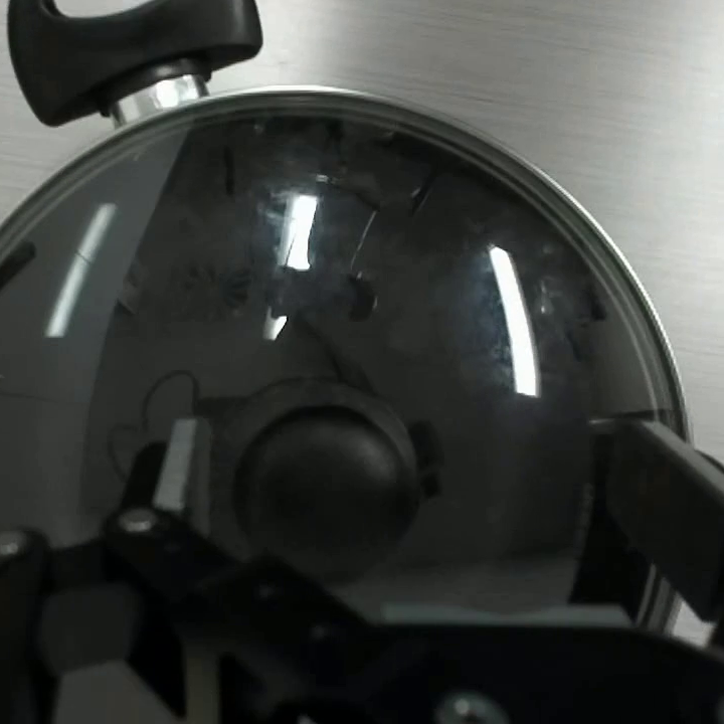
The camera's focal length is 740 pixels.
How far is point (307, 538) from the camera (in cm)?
17.8
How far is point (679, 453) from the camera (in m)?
0.140
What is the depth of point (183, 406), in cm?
21.4
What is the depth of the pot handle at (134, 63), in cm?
24.8
